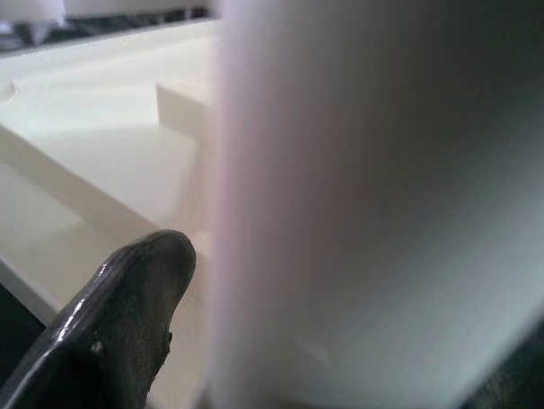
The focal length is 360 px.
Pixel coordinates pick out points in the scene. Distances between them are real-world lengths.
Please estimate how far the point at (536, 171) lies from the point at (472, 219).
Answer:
I'd say 0.7 inches.
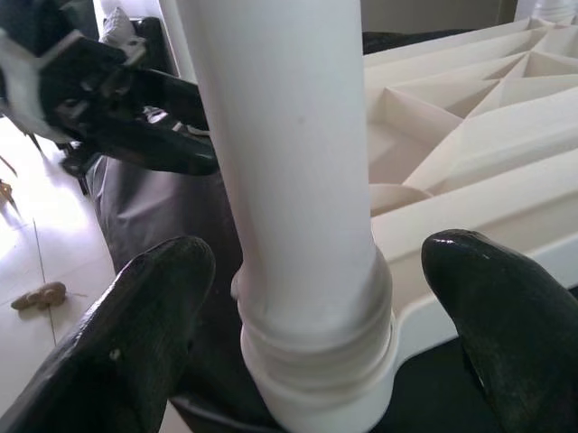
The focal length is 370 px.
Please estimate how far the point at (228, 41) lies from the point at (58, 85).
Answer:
I'd say 6.0 inches.
